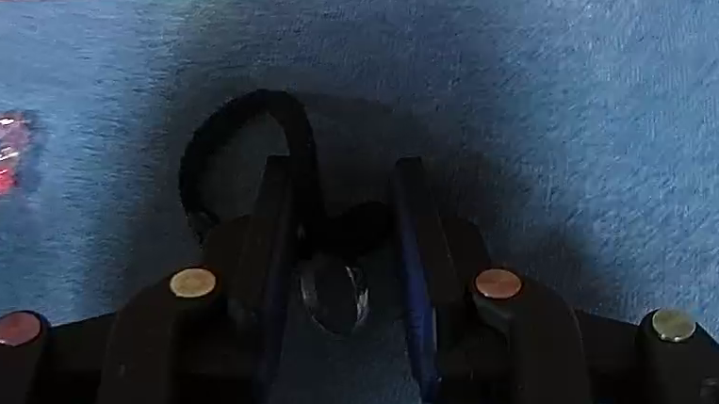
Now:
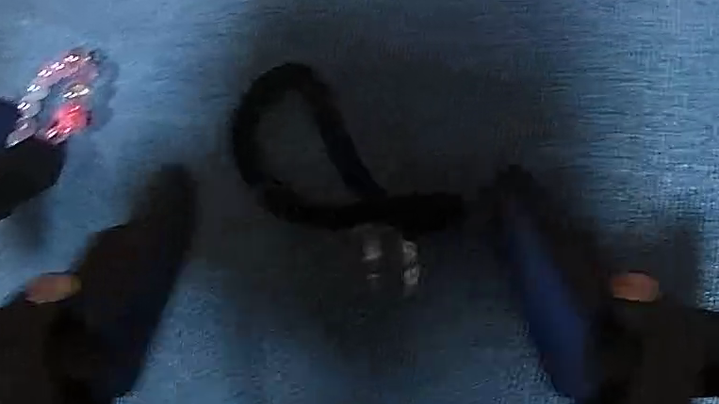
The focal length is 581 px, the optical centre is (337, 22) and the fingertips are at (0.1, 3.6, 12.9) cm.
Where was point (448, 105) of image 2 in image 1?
[372, 158]
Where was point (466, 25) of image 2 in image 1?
[391, 78]
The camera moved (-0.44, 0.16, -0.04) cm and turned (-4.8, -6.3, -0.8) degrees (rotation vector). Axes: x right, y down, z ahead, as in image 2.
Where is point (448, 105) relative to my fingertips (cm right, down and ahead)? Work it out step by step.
Same point in image 1: (372, 158)
Lens distortion: too large to triangulate
Depth ≈ 13.7 cm
Right of the camera = (x − centre x) × depth ÷ focal length = (448 − 337) × 13.7 ÷ 581 = 2.6 cm
Down from the camera = (y − centre y) × depth ÷ focal length = (105 − 22) × 13.7 ÷ 581 = 2.0 cm
Offset = (right, down, depth) − fingertips = (2.6, 2.0, 13.7) − (0.1, 3.6, 12.9) = (2.5, -1.6, 0.8) cm
Would the fingertips close on that exact spot? maybe
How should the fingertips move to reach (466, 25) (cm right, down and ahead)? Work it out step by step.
Same point in image 1: (391, 78)
Lens distortion: too large to triangulate
Depth ≈ 14.4 cm
Right of the camera = (x − centre x) × depth ÷ focal length = (466 − 337) × 14.4 ÷ 581 = 3.2 cm
Down from the camera = (y − centre y) × depth ÷ focal length = (25 − 22) × 14.4 ÷ 581 = 0.1 cm
Offset = (right, down, depth) − fingertips = (3.2, 0.1, 14.4) − (0.1, 3.6, 12.9) = (3.1, -3.5, 1.5) cm
Would the fingertips close on that exact spot? no
